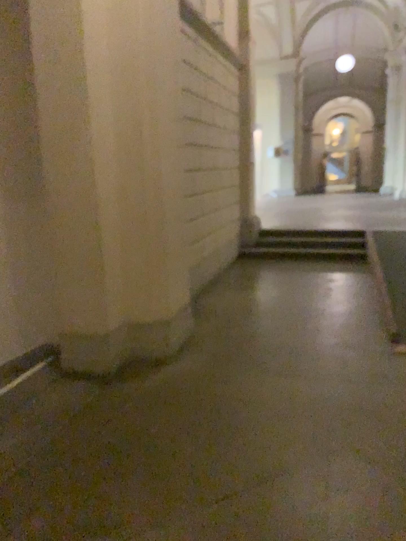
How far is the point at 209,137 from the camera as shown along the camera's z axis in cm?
481

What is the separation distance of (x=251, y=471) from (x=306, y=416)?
2.05 feet

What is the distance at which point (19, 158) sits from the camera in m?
3.57

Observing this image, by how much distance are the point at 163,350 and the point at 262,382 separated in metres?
0.83

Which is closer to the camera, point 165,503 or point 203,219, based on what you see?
point 165,503

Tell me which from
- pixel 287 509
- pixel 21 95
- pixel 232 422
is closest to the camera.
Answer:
pixel 287 509

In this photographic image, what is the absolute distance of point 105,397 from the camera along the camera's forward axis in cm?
304

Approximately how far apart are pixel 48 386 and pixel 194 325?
1.48 m

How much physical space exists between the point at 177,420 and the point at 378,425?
3.84 feet

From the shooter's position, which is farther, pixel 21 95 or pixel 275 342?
pixel 275 342

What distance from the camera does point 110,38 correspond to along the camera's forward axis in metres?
3.11

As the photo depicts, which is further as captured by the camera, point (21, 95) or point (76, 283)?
point (21, 95)

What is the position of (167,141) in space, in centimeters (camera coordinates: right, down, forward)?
(-25, -89, 332)

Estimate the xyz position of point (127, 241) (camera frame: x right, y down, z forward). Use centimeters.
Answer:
(-56, -18, 340)

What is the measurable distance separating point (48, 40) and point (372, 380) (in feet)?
10.3

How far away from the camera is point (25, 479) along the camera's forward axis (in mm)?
2250

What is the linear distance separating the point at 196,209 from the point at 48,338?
171 centimetres

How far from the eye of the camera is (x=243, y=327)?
429 cm

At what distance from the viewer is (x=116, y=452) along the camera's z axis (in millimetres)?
2443

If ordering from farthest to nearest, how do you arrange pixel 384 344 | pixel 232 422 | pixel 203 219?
1. pixel 203 219
2. pixel 384 344
3. pixel 232 422

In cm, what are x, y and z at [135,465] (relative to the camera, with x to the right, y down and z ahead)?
(-34, 102, 233)

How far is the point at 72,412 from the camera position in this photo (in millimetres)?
2865

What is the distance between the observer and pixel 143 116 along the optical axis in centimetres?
326
